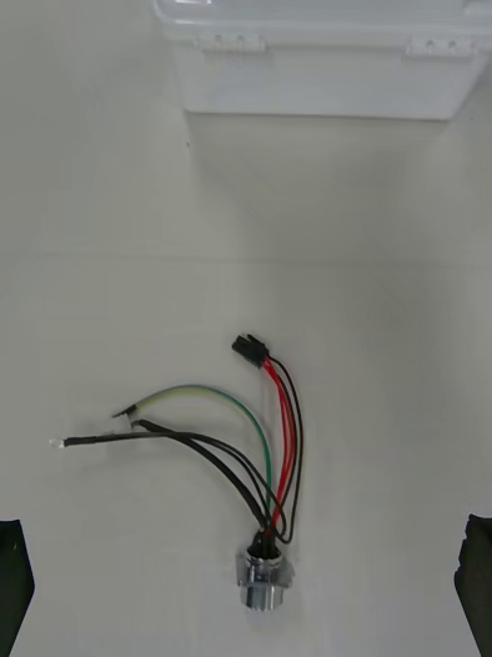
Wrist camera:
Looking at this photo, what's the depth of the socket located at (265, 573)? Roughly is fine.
29 centimeters
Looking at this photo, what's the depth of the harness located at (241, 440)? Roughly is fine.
34 centimeters
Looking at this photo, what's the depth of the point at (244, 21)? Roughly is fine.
32 centimeters
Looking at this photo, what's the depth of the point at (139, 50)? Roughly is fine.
44 centimeters
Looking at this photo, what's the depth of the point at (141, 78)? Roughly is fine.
43 centimeters
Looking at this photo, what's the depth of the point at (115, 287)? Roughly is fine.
37 centimeters
